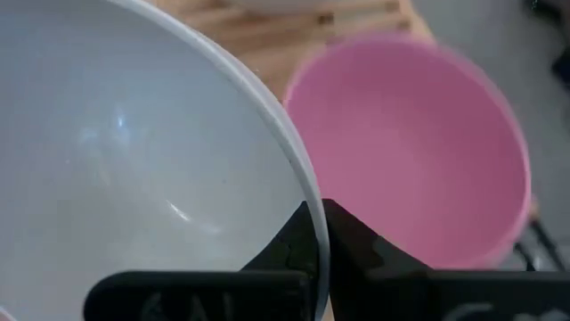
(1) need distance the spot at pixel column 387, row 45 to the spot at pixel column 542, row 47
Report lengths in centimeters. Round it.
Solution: Straight line: 242 cm.
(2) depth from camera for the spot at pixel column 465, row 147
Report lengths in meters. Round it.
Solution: That's 0.19 m.
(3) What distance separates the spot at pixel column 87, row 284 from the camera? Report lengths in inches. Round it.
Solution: I'd estimate 5 in.
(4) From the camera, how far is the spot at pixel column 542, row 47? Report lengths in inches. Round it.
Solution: Roughly 73 in.
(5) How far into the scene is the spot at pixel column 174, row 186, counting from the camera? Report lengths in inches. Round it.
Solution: Depth: 5 in.
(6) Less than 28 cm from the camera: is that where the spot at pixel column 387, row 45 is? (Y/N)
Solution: Y
